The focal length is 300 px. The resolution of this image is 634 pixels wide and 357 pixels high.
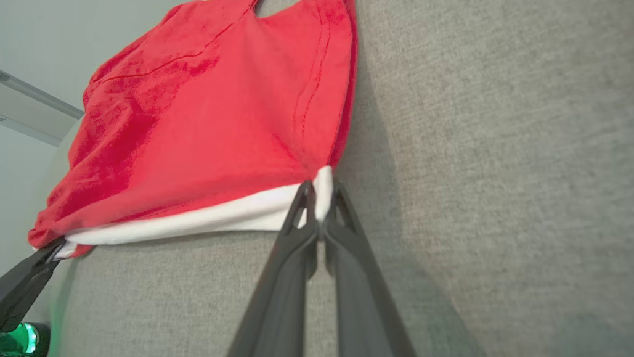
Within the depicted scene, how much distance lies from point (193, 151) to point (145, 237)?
2.47 inches

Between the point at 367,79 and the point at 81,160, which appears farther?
the point at 81,160

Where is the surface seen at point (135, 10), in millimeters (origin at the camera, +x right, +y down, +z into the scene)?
(-417, -385, 654)

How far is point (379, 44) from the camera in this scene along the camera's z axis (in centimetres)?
14.9

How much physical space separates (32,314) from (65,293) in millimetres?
80

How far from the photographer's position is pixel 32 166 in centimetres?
86.4

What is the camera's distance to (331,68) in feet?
0.487

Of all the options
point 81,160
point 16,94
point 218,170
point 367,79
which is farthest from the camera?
point 16,94

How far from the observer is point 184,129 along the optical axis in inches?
8.71

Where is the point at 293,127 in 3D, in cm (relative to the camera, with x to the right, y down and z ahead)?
(-1.1, -2.4, 14.1)

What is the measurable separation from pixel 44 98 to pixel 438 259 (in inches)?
49.29

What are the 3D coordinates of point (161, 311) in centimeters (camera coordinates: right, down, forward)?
(-8.6, 7.3, 16.6)

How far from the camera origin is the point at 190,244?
0.559 ft

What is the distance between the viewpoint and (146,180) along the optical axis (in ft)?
0.721

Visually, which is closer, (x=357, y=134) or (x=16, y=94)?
(x=357, y=134)

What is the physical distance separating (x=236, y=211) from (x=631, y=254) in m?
0.142

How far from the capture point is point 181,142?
0.702 feet

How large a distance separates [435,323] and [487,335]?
14 millimetres

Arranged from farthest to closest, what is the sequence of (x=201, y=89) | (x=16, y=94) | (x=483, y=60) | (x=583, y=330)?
1. (x=16, y=94)
2. (x=201, y=89)
3. (x=483, y=60)
4. (x=583, y=330)

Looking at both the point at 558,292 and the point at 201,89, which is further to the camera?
the point at 201,89

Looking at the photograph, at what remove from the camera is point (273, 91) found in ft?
0.519

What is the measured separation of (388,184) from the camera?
119 mm
